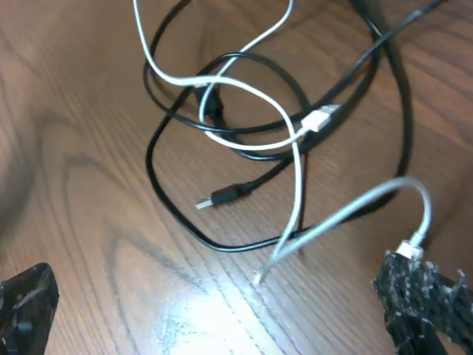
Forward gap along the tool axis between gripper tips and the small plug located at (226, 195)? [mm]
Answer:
142 millimeters
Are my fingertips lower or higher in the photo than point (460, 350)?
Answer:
higher
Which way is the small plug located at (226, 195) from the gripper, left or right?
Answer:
right
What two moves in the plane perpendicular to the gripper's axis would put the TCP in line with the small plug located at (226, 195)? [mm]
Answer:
12 millimeters to the right, 43 millimeters down
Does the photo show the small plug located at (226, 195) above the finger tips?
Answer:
yes
